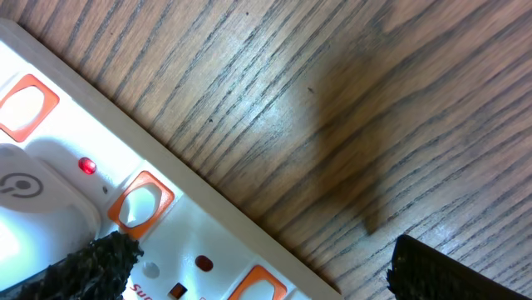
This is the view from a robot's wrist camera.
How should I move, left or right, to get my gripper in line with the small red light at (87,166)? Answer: left
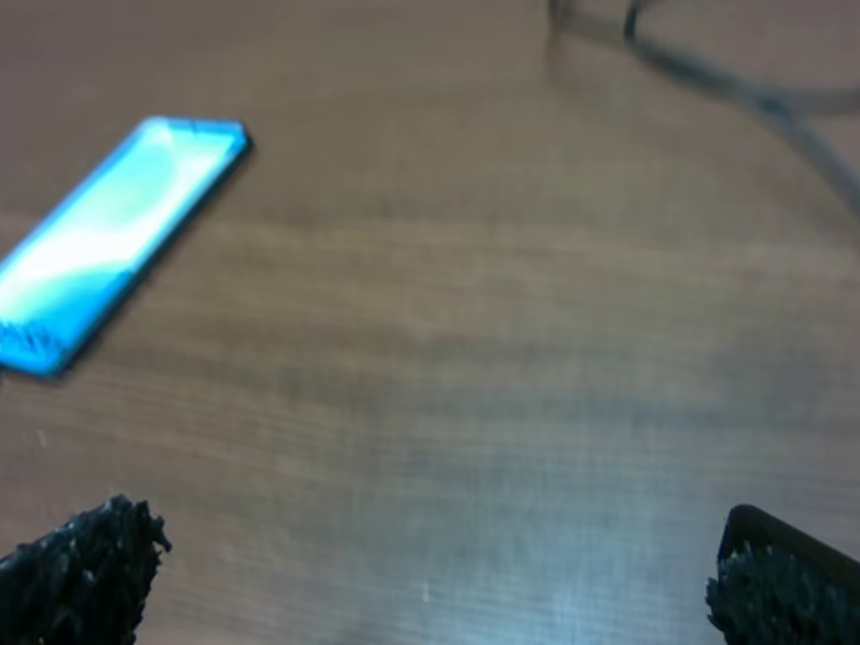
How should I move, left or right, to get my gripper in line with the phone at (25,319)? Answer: left
